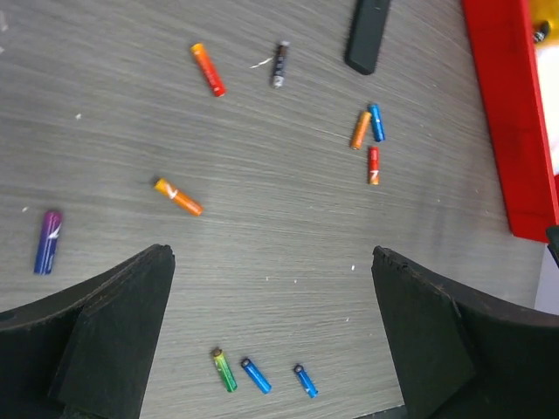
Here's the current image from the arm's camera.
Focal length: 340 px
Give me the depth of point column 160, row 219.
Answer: Around 0.28 meters.
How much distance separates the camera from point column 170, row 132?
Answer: Around 0.27 meters.
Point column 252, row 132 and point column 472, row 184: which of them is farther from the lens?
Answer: Point column 472, row 184.
